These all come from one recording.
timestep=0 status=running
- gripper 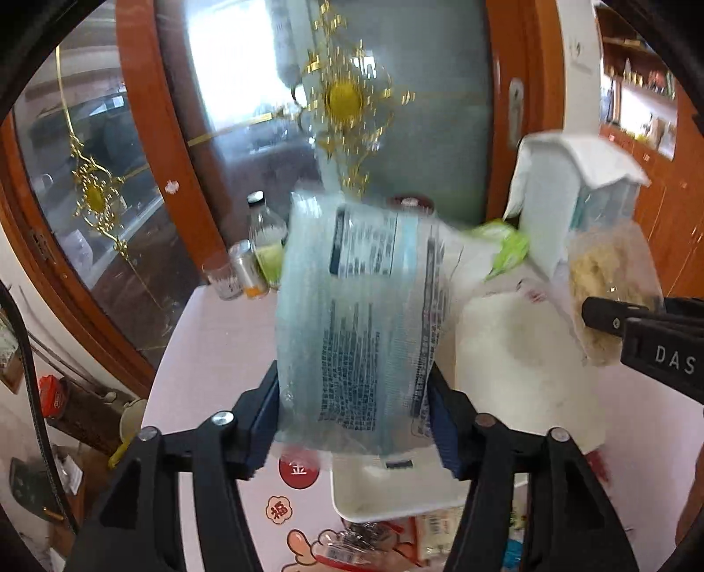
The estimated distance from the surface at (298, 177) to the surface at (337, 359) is 0.48 m.
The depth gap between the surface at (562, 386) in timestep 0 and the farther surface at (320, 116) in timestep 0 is 0.12 m.
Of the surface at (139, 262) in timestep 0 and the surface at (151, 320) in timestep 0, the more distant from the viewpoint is the surface at (151, 320) in timestep 0.
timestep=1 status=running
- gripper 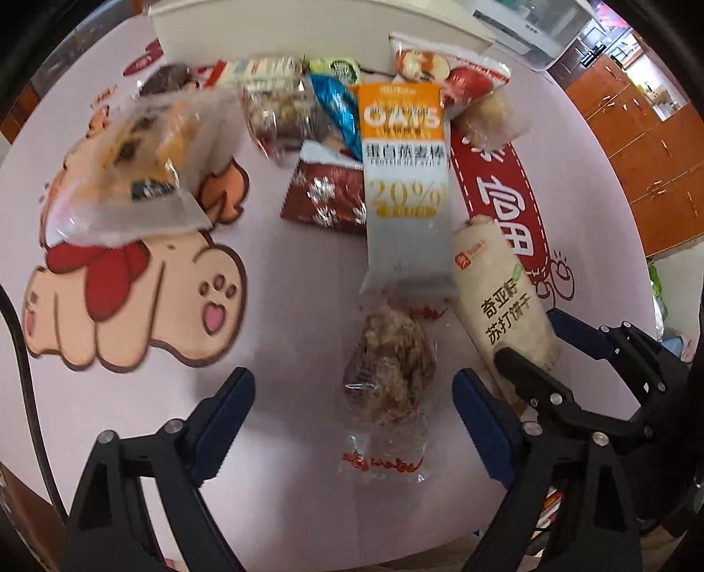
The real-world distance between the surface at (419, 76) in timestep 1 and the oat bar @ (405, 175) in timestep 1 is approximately 0.08 m.
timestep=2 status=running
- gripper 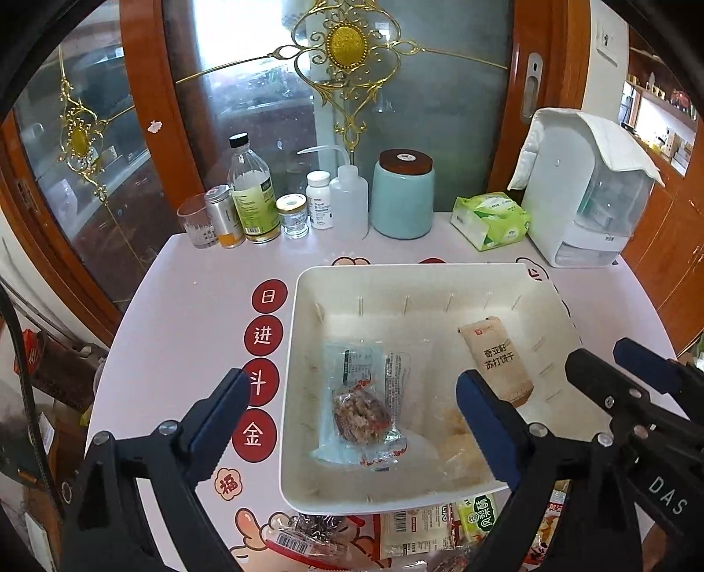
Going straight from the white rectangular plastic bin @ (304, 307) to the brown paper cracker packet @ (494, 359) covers 0.24 m.
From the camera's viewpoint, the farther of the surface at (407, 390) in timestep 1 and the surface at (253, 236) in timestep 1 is the surface at (253, 236) in timestep 1.
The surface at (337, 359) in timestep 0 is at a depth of 0.09 m.
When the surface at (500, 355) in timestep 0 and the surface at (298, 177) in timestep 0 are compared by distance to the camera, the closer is the surface at (500, 355) in timestep 0.
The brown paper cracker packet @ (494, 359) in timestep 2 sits 0.30 m from the camera.
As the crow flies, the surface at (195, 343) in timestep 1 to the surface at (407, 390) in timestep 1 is 0.11 m.
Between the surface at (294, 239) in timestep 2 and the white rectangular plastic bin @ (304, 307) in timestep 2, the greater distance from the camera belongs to the surface at (294, 239) in timestep 2.
